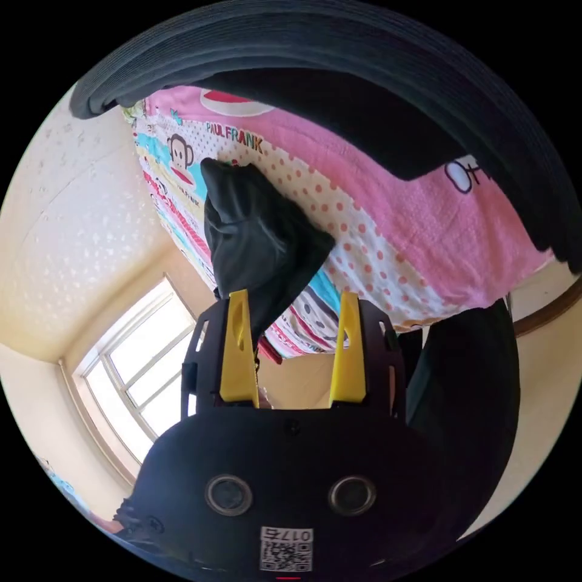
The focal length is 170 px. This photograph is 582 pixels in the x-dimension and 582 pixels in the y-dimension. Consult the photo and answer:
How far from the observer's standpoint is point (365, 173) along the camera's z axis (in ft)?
0.484

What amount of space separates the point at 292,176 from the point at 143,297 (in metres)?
2.401

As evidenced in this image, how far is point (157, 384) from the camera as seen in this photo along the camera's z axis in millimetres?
1627

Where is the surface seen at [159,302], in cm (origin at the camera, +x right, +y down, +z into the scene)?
(-177.1, 9.8, 195.1)

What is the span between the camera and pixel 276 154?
0.712 ft

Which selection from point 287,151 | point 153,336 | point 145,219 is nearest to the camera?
point 287,151

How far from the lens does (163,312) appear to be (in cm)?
195.2

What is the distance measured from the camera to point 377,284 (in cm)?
24.0

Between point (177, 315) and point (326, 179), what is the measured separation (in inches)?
94.29

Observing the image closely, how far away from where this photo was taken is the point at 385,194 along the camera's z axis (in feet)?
0.485

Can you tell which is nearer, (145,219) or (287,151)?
(287,151)

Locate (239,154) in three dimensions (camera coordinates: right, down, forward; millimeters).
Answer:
(-98, -284, 265)

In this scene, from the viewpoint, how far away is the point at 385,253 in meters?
0.197

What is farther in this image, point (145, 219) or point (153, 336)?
point (153, 336)

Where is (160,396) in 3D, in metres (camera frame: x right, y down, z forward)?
(-1.642, 1.289, 1.581)

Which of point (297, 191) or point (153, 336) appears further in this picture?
point (153, 336)

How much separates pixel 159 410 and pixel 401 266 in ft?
8.881

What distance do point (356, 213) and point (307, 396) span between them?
1966mm

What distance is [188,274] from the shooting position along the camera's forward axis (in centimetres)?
188.7

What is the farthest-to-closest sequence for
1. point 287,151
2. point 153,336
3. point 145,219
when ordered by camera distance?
point 153,336
point 145,219
point 287,151

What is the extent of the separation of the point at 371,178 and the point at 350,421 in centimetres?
21.1

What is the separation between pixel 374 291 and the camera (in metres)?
0.251

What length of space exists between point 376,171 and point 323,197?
91 millimetres
